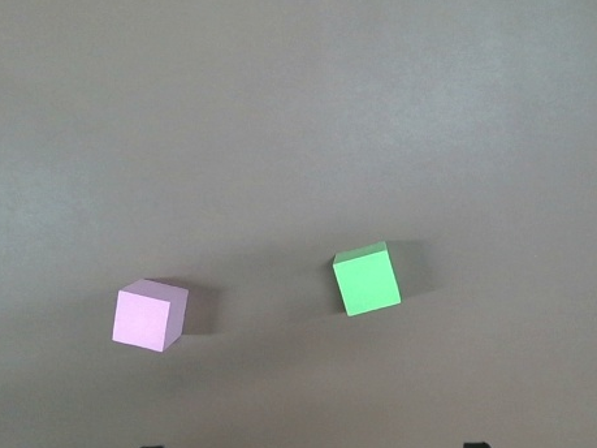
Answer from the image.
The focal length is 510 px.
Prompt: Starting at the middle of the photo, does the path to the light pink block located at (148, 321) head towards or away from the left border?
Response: Towards.

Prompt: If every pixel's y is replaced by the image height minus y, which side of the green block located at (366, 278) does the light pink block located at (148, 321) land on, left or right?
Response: Left.

